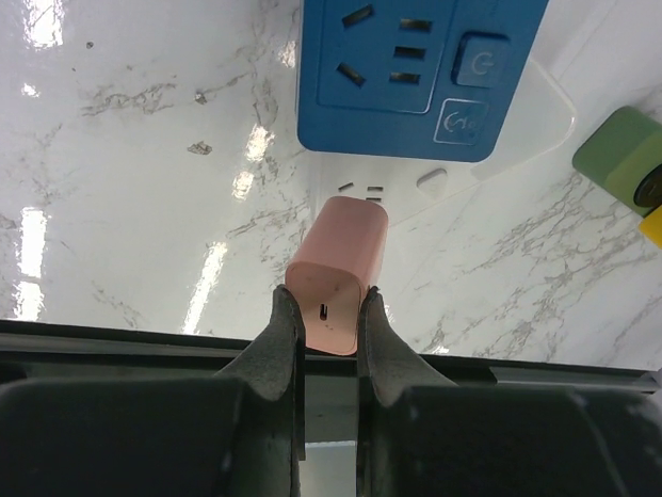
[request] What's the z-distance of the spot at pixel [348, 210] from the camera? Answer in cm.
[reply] 15.4
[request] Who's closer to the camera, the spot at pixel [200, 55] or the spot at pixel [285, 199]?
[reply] spot at pixel [200, 55]
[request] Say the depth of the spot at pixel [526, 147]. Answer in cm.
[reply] 19.0
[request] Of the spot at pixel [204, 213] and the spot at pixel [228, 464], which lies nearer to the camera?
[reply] spot at pixel [228, 464]
